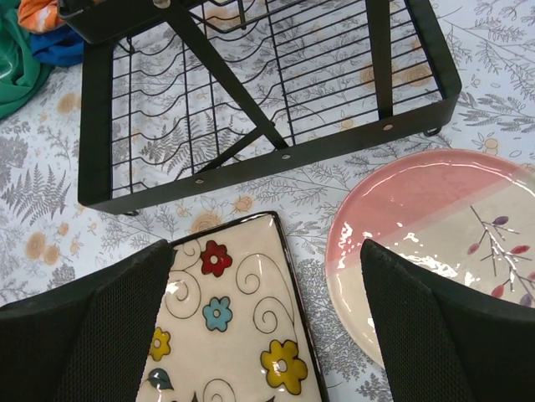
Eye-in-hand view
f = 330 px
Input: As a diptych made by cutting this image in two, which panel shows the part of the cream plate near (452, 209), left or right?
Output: right
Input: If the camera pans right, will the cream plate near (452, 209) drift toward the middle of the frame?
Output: yes
